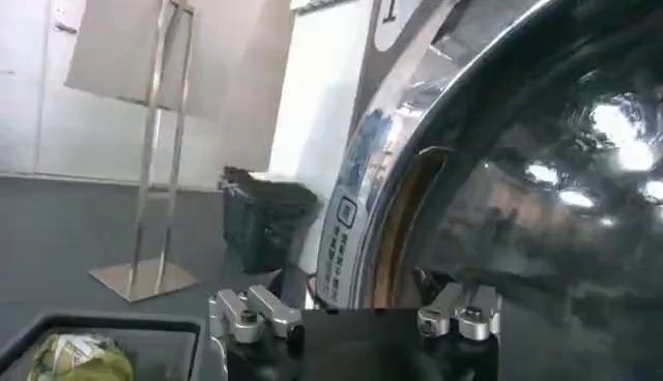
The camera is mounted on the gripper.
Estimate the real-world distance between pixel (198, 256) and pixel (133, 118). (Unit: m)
approximately 1.68 metres
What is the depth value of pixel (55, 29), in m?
approximately 2.33 metres
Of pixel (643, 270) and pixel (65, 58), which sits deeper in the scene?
pixel (65, 58)
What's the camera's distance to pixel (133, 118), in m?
approximately 2.73 metres
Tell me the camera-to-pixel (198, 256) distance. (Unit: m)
approximately 1.69 metres
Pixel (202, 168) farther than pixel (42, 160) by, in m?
approximately 0.62 metres
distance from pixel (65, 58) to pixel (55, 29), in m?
approximately 0.18 metres
